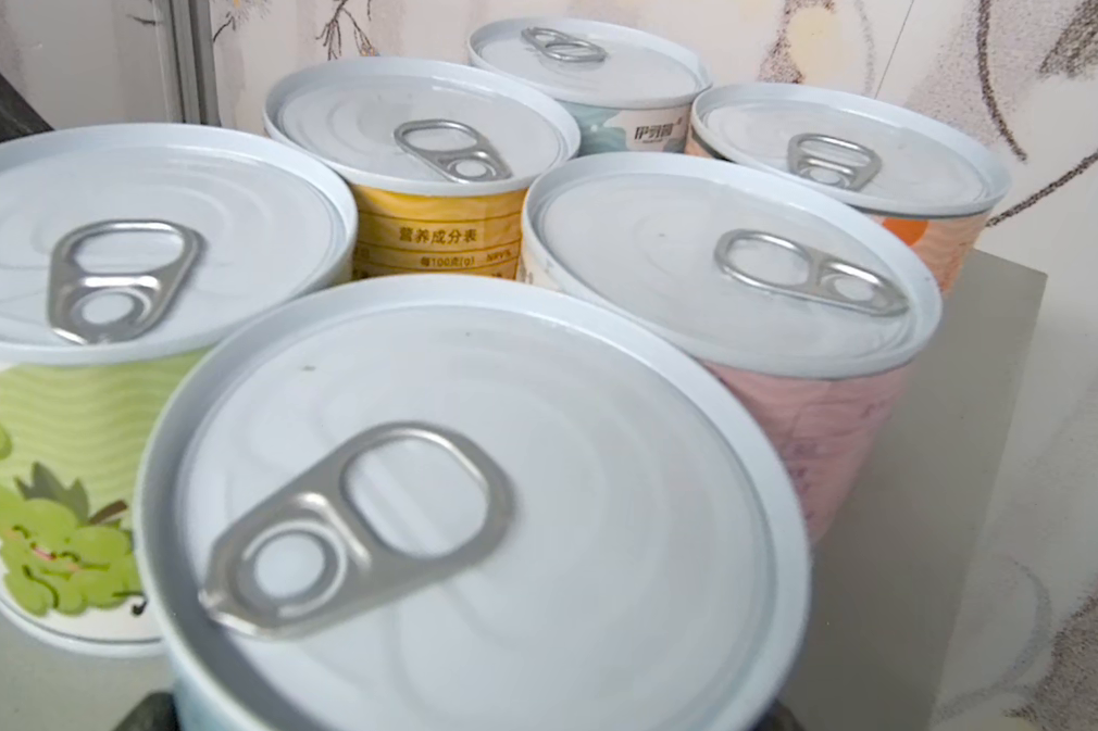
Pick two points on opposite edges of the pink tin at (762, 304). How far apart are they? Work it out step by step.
Physical size ≈ 7.6 cm
Edge pixels: (598, 156), (887, 417)
Apparent size = √((887 − 598)² + (417 − 156)²) = 389 px
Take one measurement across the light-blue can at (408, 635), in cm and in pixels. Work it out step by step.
Physical size ≈ 6.1 cm
Edge pixels: (163, 635), (800, 635)
Apparent size = 800 − 163 = 637 px
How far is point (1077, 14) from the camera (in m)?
0.329
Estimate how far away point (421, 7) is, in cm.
56.4
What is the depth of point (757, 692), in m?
0.069
